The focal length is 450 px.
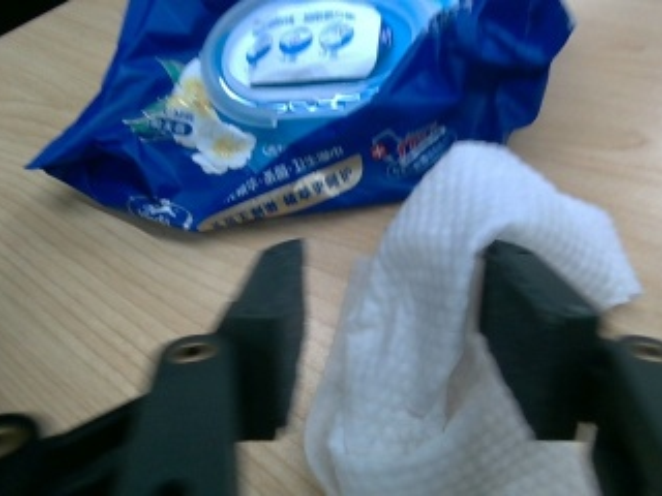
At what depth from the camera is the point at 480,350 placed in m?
0.087

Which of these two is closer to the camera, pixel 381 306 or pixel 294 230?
pixel 381 306

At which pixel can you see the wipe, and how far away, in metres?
[458, 342], 0.085 metres

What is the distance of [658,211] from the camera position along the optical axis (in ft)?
0.451

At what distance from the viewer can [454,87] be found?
14.0 cm

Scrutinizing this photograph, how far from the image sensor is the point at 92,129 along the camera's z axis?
7.25 inches

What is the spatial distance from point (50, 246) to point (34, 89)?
150 millimetres

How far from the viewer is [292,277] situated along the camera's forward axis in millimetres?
85

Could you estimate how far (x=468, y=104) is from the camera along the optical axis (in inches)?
5.73

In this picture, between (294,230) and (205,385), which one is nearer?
(205,385)

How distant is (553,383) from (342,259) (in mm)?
93

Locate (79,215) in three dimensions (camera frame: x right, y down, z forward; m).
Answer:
(-0.106, -0.013, 0.195)

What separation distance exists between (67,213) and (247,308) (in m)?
0.161

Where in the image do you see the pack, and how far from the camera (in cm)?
(303, 102), 17.5 cm

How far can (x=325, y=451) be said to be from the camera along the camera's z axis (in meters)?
0.109

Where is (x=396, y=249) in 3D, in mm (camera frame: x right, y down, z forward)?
(15, 0, 105)

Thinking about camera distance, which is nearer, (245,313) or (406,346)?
(245,313)

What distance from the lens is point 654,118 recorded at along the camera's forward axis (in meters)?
0.163

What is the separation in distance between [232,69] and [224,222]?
0.070 metres
